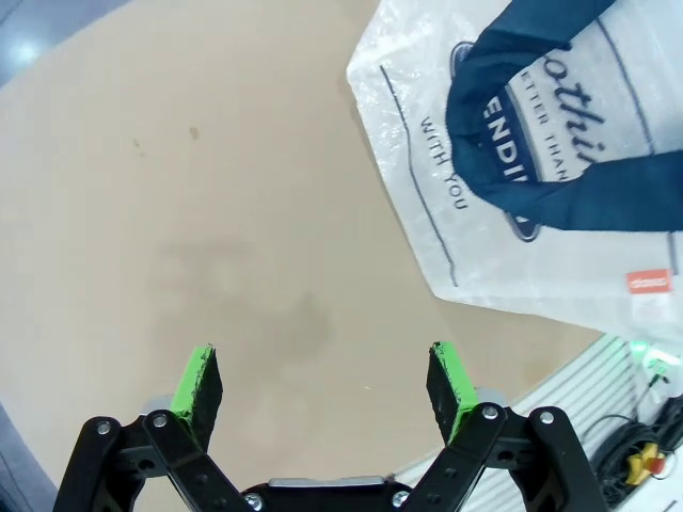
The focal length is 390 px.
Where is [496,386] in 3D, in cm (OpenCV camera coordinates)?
(18.9, 14.1, 40.4)

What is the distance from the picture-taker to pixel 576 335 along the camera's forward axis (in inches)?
16.62

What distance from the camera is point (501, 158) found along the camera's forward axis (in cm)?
26.1

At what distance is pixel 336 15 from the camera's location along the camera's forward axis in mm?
347

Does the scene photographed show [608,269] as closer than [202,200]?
Yes

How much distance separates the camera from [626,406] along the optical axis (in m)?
0.611

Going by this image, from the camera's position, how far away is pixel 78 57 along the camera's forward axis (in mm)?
304

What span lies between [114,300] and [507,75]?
1.241ft

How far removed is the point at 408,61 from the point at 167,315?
316 millimetres

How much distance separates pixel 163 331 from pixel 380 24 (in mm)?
349

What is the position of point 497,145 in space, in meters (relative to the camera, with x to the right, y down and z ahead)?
(0.121, -0.087, 0.258)

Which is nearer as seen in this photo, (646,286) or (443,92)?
(646,286)

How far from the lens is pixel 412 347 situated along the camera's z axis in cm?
38.1

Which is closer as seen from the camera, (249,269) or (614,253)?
(614,253)

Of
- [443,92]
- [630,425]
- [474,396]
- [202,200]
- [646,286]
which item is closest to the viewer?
[474,396]

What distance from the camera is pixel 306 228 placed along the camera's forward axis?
0.356 meters

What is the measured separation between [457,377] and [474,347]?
302 millimetres

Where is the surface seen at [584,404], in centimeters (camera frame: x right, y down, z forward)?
(46.9, 26.3, 58.3)

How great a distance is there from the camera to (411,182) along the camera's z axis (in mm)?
345

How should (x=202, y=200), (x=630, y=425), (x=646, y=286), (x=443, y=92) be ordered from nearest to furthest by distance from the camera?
(x=646, y=286) → (x=443, y=92) → (x=202, y=200) → (x=630, y=425)

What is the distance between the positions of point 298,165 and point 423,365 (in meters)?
0.235

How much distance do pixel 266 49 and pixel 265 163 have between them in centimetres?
11.9

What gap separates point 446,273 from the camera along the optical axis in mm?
358
